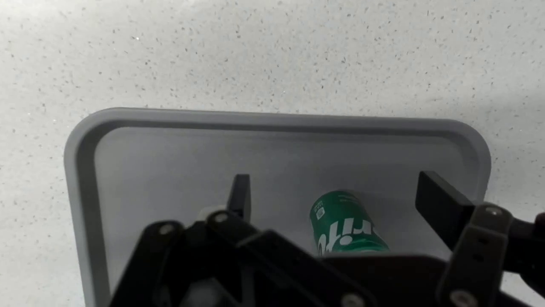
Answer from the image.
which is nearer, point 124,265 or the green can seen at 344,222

The green can seen at 344,222

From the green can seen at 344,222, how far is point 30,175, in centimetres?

30.6 centimetres

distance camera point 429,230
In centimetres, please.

34.9 centimetres

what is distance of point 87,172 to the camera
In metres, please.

0.302 metres

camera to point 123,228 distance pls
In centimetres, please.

32.7 centimetres

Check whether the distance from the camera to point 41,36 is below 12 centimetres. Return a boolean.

False

